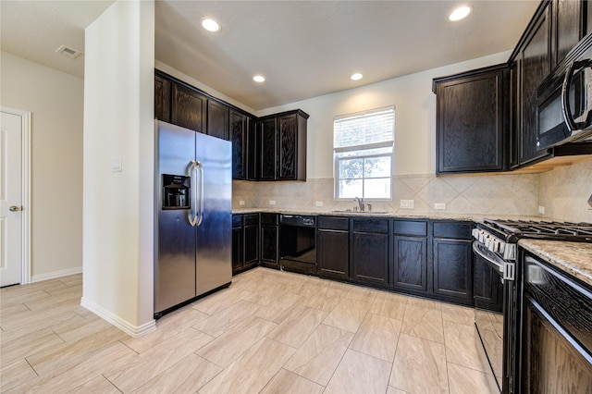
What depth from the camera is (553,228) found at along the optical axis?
1.35 m

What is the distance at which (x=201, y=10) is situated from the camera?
218 cm

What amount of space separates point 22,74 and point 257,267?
3.99 meters

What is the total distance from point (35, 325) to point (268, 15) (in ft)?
11.4

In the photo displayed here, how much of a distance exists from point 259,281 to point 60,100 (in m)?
3.77

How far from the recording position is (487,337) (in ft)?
4.89

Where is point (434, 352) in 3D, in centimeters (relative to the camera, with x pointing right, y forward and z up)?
(100, 171, -113)

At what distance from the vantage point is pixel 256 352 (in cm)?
170

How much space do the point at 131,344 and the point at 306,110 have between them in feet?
12.4

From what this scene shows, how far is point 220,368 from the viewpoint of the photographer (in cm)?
154

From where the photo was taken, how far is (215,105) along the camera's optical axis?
3.38 m

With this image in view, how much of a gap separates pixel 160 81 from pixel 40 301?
8.89 ft

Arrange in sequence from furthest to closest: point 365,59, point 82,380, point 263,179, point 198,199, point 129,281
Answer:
point 263,179, point 365,59, point 198,199, point 129,281, point 82,380

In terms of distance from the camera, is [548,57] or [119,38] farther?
[119,38]

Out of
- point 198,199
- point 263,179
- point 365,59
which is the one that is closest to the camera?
point 198,199

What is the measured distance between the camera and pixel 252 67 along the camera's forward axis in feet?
10.3

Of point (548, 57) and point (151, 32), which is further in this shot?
point (151, 32)

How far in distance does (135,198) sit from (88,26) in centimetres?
199

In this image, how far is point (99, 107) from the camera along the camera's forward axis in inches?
88.9

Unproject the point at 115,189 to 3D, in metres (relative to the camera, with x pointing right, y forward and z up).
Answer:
(-1.61, 2.10, 0.07)

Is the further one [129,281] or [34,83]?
[34,83]

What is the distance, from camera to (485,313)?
154 centimetres

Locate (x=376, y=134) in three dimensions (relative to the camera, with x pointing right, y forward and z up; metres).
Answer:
(1.20, 3.54, 0.94)
